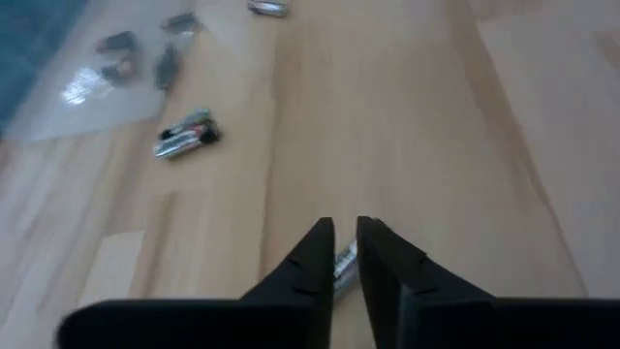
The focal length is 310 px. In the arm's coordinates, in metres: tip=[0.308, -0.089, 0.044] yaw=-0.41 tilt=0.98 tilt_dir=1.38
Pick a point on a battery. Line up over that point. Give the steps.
Battery: pixel (343, 264)
Going straight down, the gripper lands at: (366, 272)
Error right in the picture ≈ -0.009 m
Error up in the picture ≈ 0.003 m
Picture right, in the arm's axes = (cos(yaw), sin(yaw)) = (cos(-0.41), sin(-0.41)) = (0.917, -0.399)
Picture up, in the arm's axes = (-sin(yaw), cos(yaw)) = (0.399, 0.917)
Move = error right × picture right + error up × picture up = -0.009 × (0.917, -0.399) + 0.003 × (0.399, 0.917) = (-0.007, 0.006) m
New position = tip + move = (0.308, -0.089) + (-0.007, 0.006) = (0.301, -0.083) m
Length of the move = √((-0.007)² + 0.006²) = 0.009 m
Lined up to begin with (within 0.02 m)? 0.009 < 0.02, so yes
